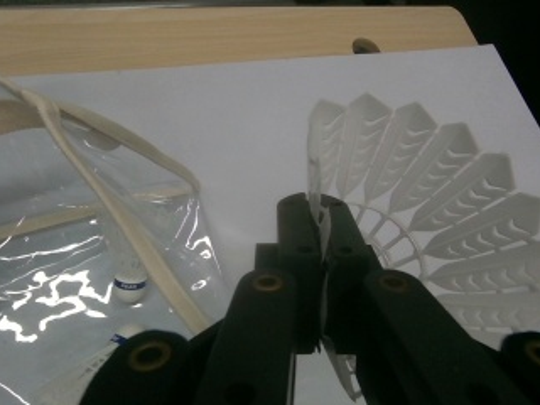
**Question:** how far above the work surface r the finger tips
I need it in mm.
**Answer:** around 250 mm

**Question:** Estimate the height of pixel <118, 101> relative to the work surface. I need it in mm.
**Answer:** around 0 mm

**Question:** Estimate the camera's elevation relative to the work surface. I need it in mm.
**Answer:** around 351 mm

